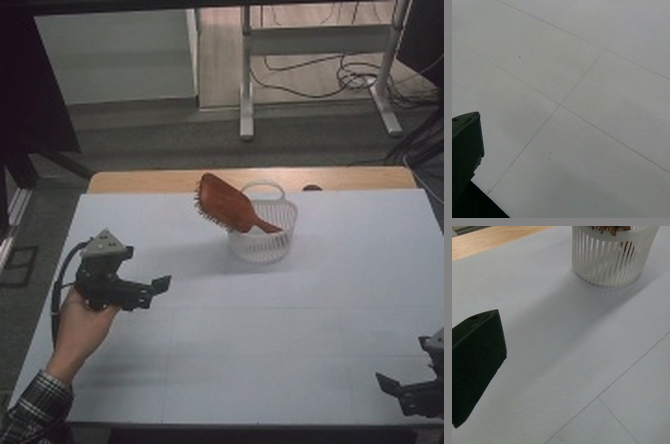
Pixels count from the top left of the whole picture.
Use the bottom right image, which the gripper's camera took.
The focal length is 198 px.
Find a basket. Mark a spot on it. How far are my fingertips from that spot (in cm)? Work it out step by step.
Where the fingertips would meet: pixel (598, 326), depth ≈ 10.8 cm
Basket: pixel (611, 253), depth ≈ 25.3 cm
Ahead = object depth - fingertip depth = 25.3 - 10.8 = 14.5 cm
Right of the fingertips ≈ 2.3 cm
Down from the fingertips ≈ -10.0 cm
Distance = sqrt(ahead^2 + right^2 + down^2) = sqrt(14.5^2 + 2.3^2 + (-10.0)^2) = 17.8 cm
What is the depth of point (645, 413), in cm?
20.7
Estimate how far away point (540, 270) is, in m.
0.315
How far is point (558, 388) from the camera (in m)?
0.212
